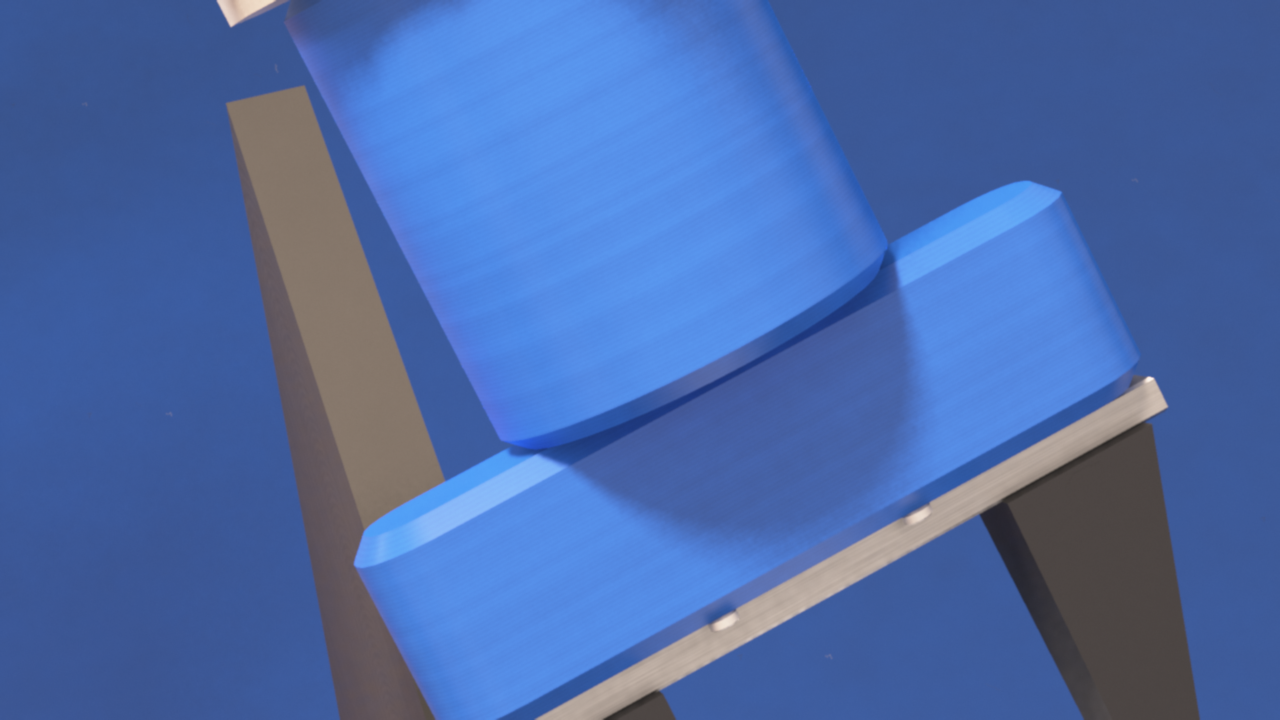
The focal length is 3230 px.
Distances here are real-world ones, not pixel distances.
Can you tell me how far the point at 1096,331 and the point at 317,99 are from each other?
2.01 meters

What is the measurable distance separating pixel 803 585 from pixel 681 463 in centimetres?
2.9

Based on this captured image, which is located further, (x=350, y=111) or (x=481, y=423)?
(x=481, y=423)

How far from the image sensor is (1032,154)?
237.9 cm

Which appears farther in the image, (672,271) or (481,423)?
(481,423)

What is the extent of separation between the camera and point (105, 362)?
227.2cm

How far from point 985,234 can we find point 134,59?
2.09 meters

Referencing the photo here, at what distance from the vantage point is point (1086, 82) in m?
2.44

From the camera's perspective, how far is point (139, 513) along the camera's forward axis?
2164 millimetres

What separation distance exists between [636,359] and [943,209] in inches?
74.54

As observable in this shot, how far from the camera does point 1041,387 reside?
1.615 ft

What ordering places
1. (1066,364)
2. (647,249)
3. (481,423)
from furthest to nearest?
(481,423)
(1066,364)
(647,249)

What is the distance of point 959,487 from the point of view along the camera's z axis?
0.50m

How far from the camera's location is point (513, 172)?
1.510 ft

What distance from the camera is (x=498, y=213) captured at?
463 millimetres

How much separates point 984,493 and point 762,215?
6.3 cm

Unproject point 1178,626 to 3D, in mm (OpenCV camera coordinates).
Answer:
(84, 41, 503)

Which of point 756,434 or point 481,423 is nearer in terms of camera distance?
point 756,434

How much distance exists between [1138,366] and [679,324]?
1.78 meters

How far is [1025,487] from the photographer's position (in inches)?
19.65

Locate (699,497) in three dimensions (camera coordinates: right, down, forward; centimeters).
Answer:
(0.9, 2.1, 48.3)

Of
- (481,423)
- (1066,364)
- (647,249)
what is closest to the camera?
(647,249)

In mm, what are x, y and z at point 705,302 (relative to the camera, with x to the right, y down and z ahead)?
(9, -8, 462)
